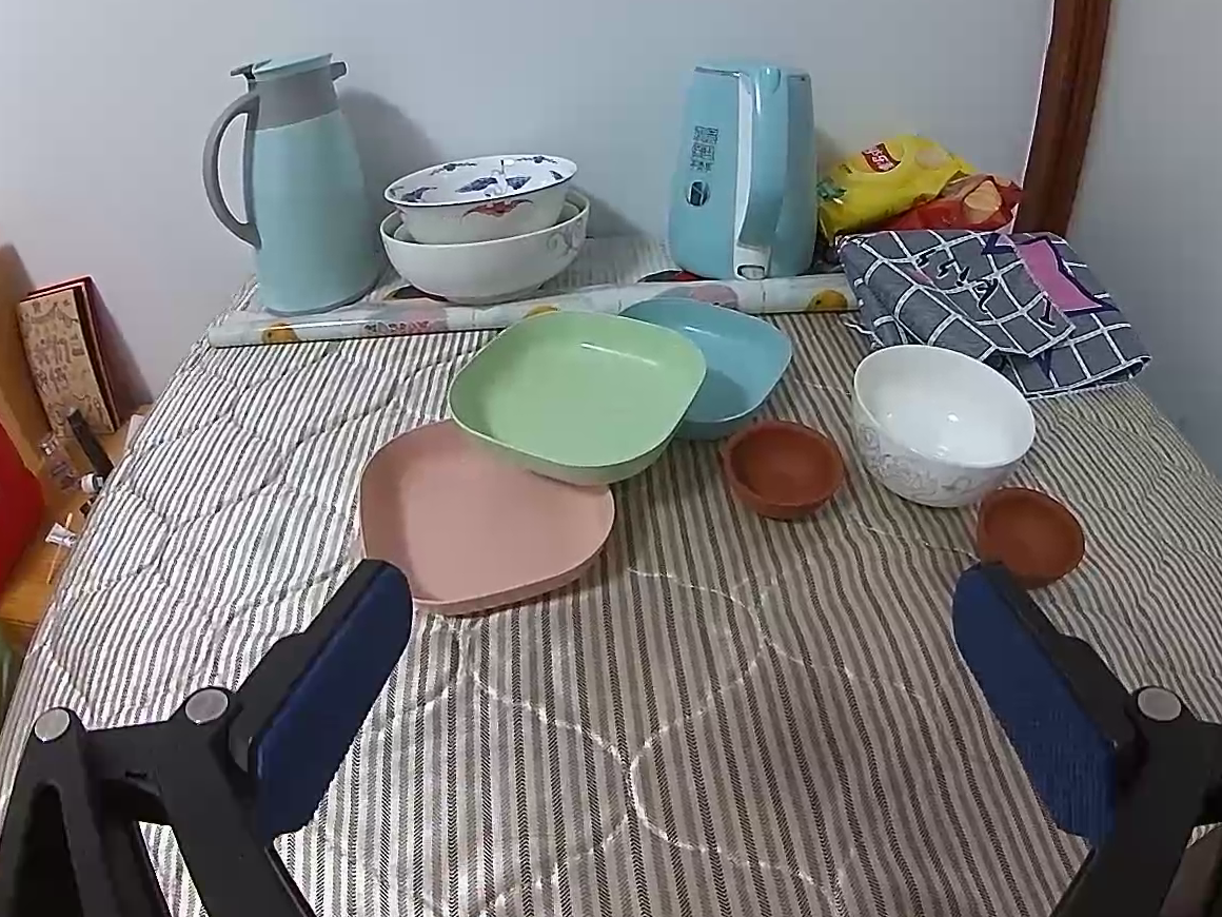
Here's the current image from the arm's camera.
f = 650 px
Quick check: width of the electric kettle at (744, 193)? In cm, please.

Around 12.8 cm across.

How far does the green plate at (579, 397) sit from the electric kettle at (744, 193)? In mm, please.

Roughly 248 mm.

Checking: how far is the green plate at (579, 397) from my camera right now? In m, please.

It's roughly 0.412 m from the lens.

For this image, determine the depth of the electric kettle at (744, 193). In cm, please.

Its depth is about 54.3 cm.

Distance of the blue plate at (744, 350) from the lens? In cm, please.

Around 50.4 cm.

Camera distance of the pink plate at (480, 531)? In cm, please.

Depth: 35.5 cm.

